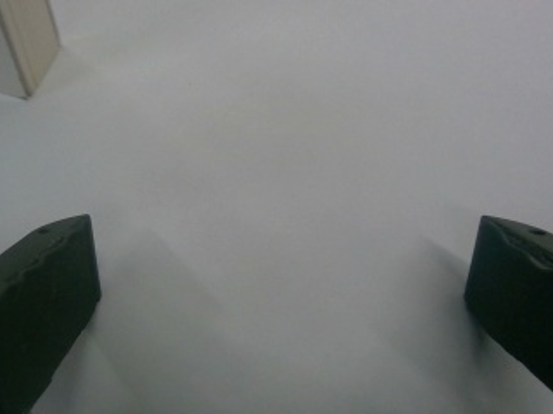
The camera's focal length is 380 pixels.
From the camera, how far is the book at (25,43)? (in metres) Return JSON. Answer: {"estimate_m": 0.11}
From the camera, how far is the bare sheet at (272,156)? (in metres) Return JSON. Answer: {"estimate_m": 0.11}
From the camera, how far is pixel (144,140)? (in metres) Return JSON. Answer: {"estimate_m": 0.11}
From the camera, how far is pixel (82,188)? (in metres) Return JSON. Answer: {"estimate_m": 0.10}
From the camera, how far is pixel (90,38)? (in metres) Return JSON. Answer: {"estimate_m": 0.13}
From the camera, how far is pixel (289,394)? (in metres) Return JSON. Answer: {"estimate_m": 0.08}
